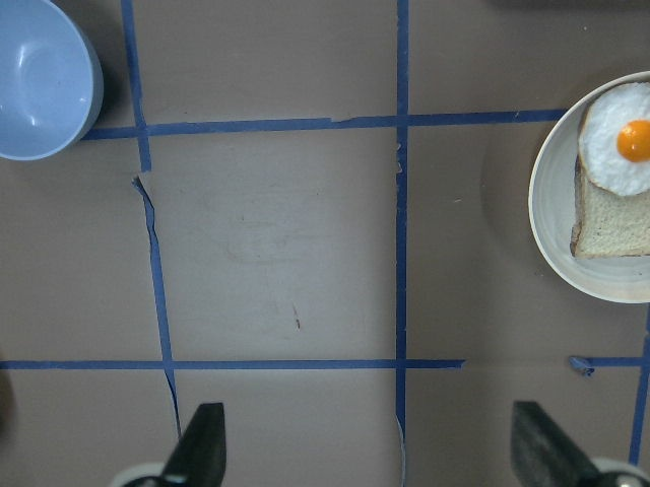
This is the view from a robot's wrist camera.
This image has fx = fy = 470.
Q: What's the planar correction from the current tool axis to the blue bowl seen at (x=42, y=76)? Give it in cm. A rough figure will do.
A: left by 28; up by 18
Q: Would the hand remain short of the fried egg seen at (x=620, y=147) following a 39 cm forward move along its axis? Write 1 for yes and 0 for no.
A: 0
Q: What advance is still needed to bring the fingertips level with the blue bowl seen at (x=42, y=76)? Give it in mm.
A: 294
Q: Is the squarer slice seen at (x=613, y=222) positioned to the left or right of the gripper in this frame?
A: right
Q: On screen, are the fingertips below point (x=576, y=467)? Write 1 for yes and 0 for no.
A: 0
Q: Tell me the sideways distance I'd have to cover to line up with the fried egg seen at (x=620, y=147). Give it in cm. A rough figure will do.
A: right by 23
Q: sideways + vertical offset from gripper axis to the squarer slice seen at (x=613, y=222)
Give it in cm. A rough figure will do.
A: right by 24; up by 5
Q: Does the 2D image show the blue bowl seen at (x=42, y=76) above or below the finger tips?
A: above
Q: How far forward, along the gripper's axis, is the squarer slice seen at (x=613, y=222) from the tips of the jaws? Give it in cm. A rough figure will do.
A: 26
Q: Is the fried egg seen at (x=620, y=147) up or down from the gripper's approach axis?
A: up
